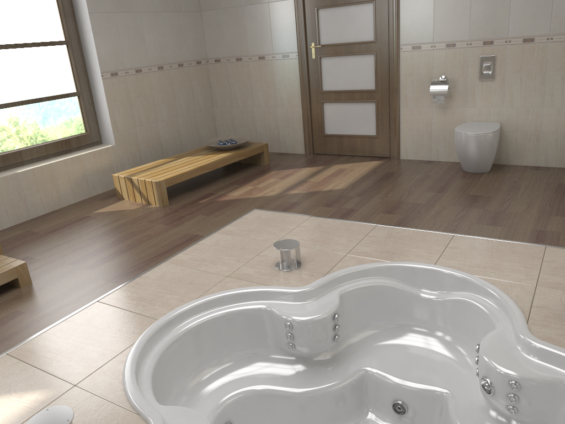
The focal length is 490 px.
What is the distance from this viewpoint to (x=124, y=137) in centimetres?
476

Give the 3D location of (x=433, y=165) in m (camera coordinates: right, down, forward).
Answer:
(1.39, -0.42, 4.50)

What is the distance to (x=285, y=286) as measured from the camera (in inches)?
99.7

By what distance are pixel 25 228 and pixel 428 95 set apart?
3609mm

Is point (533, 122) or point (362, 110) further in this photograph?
point (362, 110)

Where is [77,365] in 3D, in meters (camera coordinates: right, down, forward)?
(-0.87, 0.65, 2.08)

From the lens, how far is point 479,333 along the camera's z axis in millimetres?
2388

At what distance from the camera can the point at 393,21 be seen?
174 inches

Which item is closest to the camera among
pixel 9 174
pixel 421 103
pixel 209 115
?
pixel 9 174

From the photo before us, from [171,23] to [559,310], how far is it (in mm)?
4499

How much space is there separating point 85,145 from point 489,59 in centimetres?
369

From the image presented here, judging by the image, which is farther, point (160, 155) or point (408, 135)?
point (160, 155)

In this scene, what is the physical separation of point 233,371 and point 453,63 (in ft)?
10.7

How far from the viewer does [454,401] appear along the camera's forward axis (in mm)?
2233

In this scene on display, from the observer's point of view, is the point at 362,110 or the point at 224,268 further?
the point at 362,110

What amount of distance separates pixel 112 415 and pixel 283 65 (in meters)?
4.13

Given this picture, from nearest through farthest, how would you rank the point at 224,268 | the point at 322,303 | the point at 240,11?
the point at 322,303
the point at 224,268
the point at 240,11

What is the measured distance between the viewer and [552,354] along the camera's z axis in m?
1.88

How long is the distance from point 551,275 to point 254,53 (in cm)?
386

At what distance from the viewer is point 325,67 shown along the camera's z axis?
4.95 meters

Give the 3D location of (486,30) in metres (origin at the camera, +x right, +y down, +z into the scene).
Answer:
(1.69, -1.51, 4.06)

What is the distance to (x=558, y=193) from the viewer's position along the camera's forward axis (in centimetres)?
354

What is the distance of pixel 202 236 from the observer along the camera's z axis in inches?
132
